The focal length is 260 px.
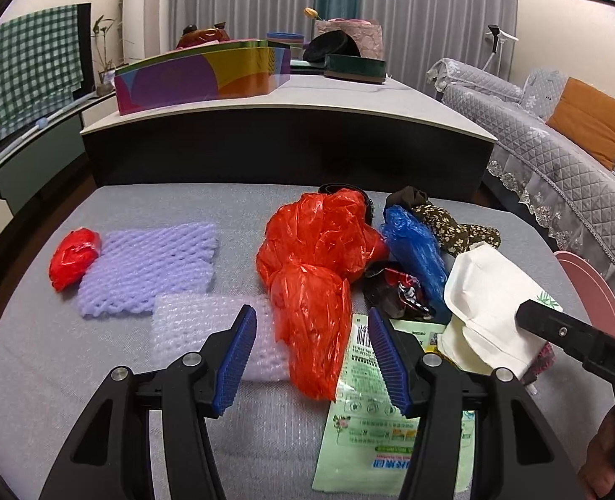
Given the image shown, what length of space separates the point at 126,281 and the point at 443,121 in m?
0.36

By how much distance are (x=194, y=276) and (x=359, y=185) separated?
21.0 centimetres

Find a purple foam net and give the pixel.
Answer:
[150,265]

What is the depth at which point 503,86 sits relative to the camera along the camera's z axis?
109.2 cm

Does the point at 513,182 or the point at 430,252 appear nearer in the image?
the point at 430,252

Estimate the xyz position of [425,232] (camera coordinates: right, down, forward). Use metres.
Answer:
(0.083, -0.012, 0.169)

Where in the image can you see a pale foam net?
[196, 324]

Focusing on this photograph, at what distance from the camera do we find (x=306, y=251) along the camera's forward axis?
15.6cm

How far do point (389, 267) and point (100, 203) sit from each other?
0.38 m

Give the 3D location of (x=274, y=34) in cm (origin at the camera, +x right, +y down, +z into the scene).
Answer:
(-10.3, -64.1, 56.6)

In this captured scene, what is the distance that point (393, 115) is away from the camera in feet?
0.78

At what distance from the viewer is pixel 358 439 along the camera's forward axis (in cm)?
10.8

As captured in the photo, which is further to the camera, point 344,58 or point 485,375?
point 344,58

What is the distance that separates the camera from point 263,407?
13.1 centimetres

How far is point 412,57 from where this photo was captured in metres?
1.48

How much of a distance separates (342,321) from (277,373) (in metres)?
0.05

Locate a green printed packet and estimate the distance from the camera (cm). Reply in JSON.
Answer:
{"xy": [368, 425], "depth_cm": 11.1}

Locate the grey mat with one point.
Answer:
[40,349]

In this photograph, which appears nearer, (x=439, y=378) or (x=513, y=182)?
(x=439, y=378)

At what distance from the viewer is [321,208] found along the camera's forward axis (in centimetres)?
15.9

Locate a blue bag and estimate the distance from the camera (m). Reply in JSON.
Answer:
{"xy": [414, 244], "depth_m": 0.169}

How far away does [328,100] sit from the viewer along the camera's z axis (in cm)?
25.8

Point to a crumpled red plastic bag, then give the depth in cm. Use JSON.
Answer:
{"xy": [313, 257], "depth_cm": 15.6}
